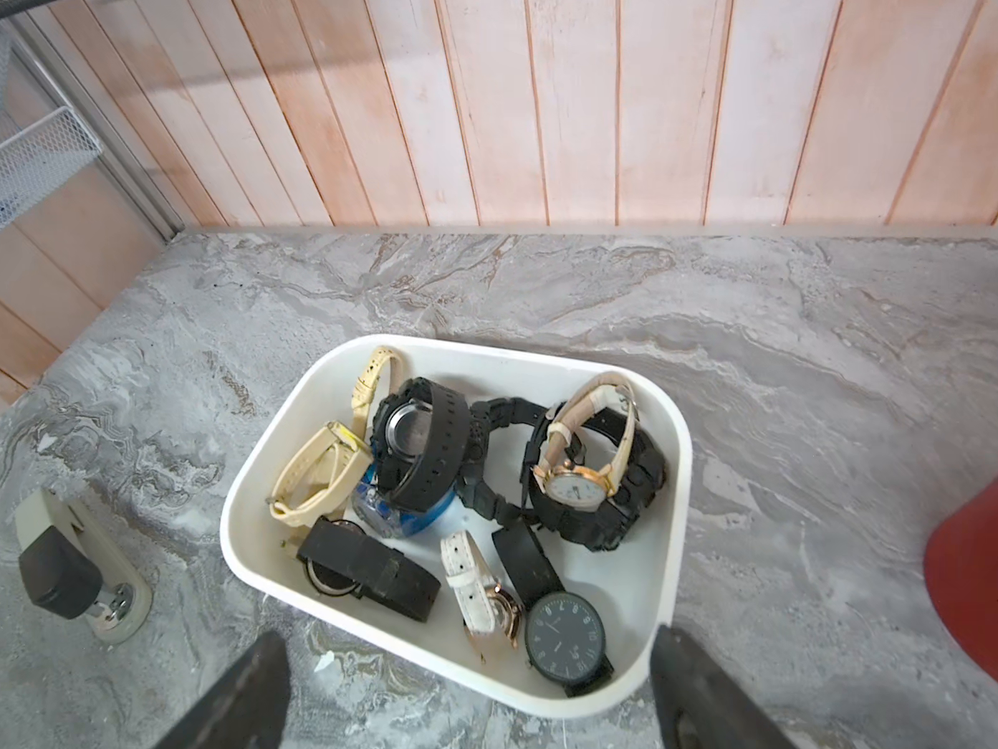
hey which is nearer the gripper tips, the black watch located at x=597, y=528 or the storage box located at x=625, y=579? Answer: Between the black watch located at x=597, y=528 and the storage box located at x=625, y=579, my fingertips are closest to the black watch.
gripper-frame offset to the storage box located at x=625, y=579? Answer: Using the gripper's own axes, the move from the fingertips to the storage box located at x=625, y=579 is 3.1 inches right, 4.6 inches down and 5.0 inches forward.
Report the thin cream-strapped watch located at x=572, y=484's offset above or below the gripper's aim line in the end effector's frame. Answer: For the arm to point straight at the thin cream-strapped watch located at x=572, y=484, its up/down shift in the end effector's frame is 2.3 inches down.
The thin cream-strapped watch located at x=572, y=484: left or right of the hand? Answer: To grasp the thin cream-strapped watch located at x=572, y=484, the jaws have to slide right.
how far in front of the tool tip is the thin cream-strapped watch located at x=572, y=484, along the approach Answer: The along-axis distance from the fingertips to the thin cream-strapped watch located at x=572, y=484 works out to 5.1 inches.
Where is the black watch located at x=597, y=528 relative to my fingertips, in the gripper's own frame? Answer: The hand-frame displacement from the fingertips to the black watch located at x=597, y=528 is 2.4 inches right, 3.3 inches down and 5.0 inches forward.
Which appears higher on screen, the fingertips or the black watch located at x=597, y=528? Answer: The black watch located at x=597, y=528 is higher in the frame.
